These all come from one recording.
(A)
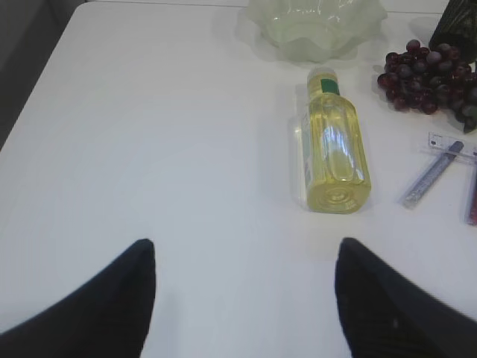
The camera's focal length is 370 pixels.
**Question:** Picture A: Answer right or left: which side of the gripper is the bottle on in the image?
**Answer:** right

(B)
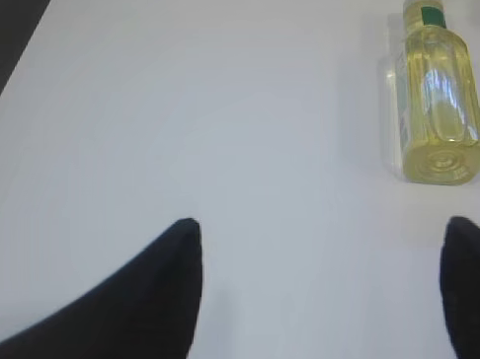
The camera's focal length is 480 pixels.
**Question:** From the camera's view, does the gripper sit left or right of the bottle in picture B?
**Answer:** left

